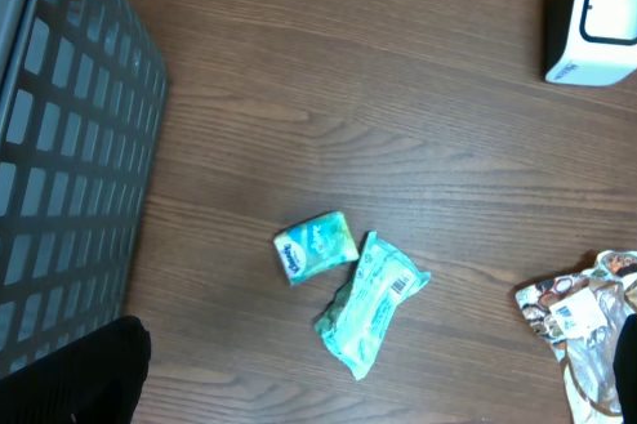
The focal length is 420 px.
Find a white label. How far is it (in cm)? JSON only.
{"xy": [578, 313], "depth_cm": 44.2}
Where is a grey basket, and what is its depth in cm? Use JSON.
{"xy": [56, 135], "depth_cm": 24.8}
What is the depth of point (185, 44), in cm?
44.3
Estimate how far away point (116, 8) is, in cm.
29.3
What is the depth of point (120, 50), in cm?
31.0
